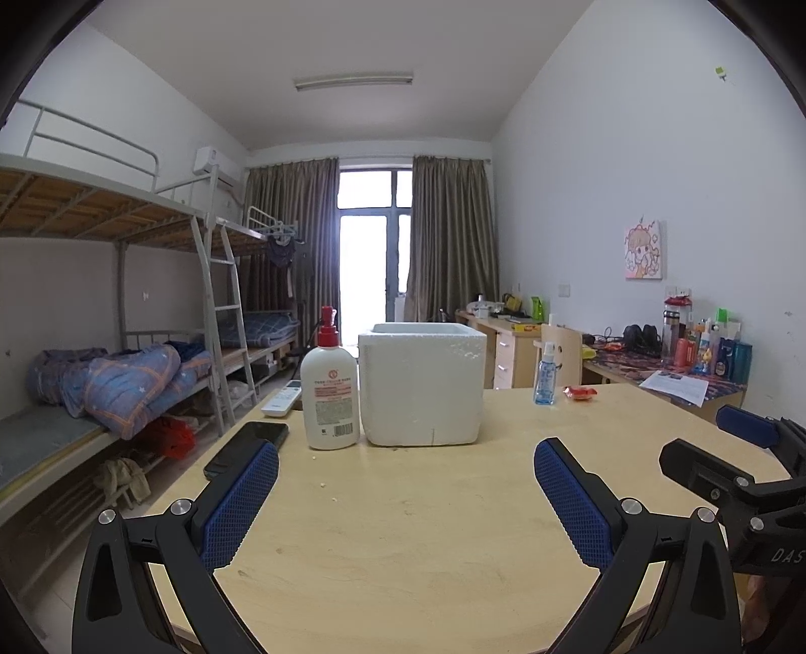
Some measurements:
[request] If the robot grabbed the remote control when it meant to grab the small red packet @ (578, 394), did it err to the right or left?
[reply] Left.
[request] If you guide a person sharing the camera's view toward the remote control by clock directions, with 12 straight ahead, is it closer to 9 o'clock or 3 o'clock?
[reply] 9 o'clock.
